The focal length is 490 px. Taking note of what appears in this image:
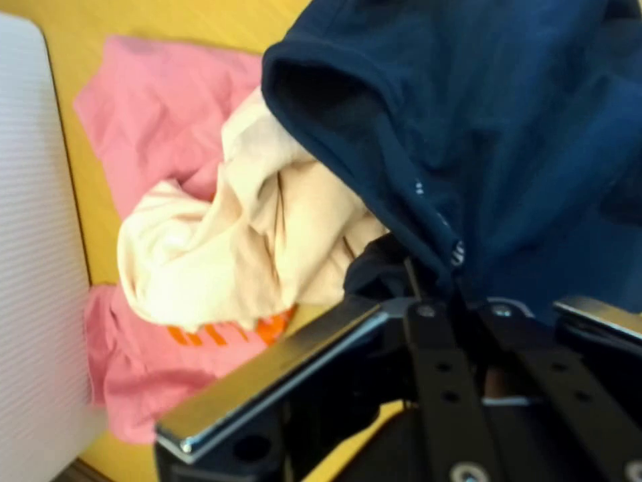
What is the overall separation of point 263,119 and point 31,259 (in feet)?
0.724

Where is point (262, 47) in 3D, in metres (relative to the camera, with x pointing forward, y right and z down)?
(0.334, -0.039, -0.130)

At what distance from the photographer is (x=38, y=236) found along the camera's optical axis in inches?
15.32

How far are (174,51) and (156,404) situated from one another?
0.263 metres

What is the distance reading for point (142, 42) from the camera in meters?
0.347

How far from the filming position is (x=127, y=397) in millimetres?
406

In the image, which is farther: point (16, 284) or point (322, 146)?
point (16, 284)

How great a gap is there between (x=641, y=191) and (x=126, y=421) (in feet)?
1.285

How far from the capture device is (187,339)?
1.327ft

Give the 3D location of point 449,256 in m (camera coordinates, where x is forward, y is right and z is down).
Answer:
(0.148, 0.039, 0.005)

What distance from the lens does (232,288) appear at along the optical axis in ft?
1.023

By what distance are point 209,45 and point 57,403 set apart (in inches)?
12.28

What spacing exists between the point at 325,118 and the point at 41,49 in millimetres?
326

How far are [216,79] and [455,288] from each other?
0.822ft

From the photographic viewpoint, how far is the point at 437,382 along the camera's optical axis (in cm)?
9.1

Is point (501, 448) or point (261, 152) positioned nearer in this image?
point (501, 448)

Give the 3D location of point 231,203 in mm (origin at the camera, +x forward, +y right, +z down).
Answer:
(309, -55, -23)

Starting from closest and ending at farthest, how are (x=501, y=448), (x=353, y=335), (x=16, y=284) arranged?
(x=501, y=448) → (x=353, y=335) → (x=16, y=284)

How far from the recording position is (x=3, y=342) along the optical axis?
370mm

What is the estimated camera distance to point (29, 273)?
38.5 centimetres

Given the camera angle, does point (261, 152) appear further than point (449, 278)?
Yes

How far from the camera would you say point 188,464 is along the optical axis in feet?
0.265

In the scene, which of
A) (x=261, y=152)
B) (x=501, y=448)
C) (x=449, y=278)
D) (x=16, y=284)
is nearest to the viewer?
(x=501, y=448)
